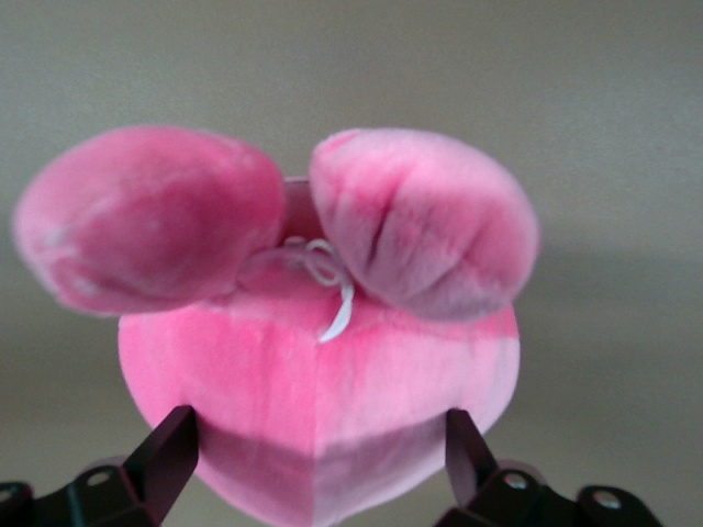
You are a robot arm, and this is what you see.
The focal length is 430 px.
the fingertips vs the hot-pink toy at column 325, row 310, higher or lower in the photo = lower
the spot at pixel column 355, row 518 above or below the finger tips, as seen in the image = below
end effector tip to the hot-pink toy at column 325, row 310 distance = 0.06 meters
